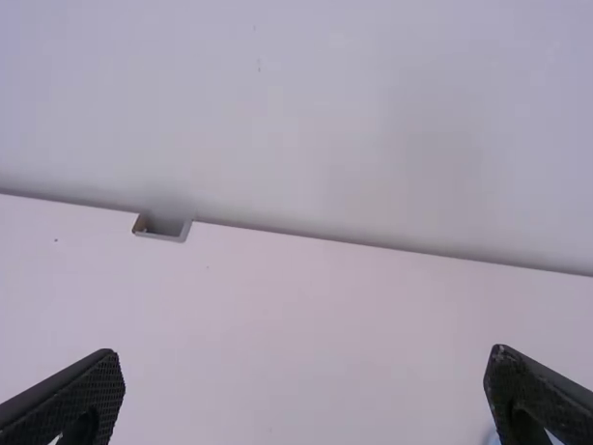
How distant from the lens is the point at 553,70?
0.900 feet

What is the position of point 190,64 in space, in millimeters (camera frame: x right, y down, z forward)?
(-88, -131, 316)

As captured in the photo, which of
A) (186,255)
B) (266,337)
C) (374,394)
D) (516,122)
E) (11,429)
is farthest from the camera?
(186,255)

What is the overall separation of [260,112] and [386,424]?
302 mm

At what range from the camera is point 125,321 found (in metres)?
0.378

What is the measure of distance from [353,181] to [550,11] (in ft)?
0.679

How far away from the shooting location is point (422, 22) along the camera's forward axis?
262 millimetres

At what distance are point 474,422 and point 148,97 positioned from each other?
0.420m

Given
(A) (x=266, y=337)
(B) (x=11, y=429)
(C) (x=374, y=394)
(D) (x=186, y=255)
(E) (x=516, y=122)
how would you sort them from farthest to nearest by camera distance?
1. (D) (x=186, y=255)
2. (A) (x=266, y=337)
3. (C) (x=374, y=394)
4. (E) (x=516, y=122)
5. (B) (x=11, y=429)

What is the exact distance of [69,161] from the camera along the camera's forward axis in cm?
43.7

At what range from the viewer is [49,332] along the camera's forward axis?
36.7 cm

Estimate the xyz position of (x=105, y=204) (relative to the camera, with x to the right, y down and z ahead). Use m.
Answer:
(-0.248, -0.024, 0.492)

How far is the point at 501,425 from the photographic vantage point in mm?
86

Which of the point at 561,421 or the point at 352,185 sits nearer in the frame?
the point at 561,421

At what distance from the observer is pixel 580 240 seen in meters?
0.416

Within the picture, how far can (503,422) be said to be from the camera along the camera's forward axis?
8.5cm

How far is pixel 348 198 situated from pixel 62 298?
0.318m

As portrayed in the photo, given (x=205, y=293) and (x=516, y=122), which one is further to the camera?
(x=205, y=293)

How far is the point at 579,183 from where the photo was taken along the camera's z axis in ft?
1.158

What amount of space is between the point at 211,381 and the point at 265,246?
0.517ft

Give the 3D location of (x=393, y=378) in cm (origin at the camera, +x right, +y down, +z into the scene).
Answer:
(9.3, 14.9, 35.6)

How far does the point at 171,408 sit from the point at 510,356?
0.325 meters

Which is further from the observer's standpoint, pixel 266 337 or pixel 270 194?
pixel 270 194
